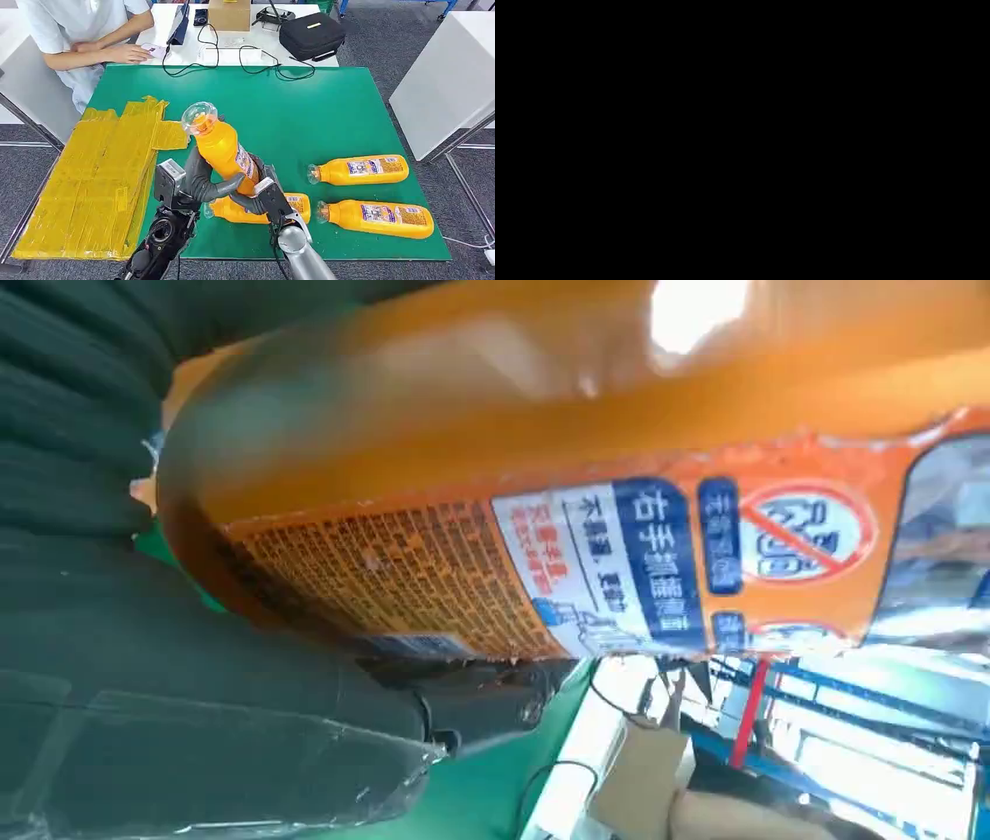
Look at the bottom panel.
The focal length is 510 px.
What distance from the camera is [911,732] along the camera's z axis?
7.658 feet

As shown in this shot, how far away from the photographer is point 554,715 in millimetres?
692

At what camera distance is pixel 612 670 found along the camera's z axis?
81.8 cm
